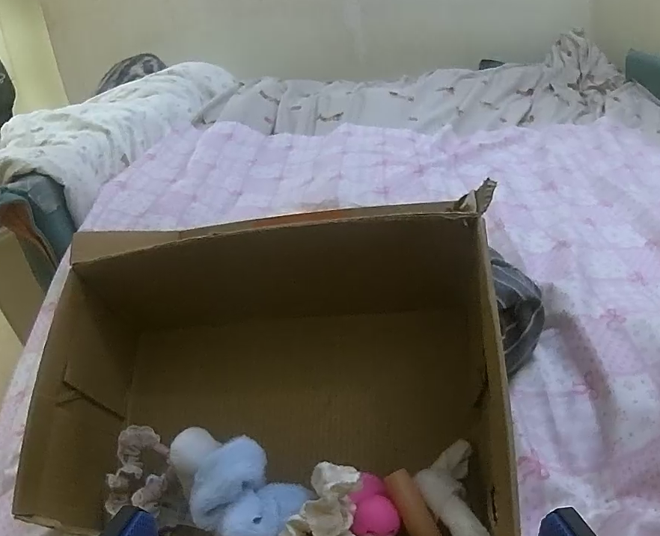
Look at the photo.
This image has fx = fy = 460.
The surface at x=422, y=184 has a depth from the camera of 66.2 cm.
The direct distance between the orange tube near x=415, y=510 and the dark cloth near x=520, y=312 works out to 18.1 cm.
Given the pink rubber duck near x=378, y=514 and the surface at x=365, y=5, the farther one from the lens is the surface at x=365, y=5.
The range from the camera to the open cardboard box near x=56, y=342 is 27.5 cm.
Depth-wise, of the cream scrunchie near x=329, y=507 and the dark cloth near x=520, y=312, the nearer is the cream scrunchie.
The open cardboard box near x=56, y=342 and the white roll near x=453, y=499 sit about 27.4 cm from each other.
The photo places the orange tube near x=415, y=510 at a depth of 21.9 cm.
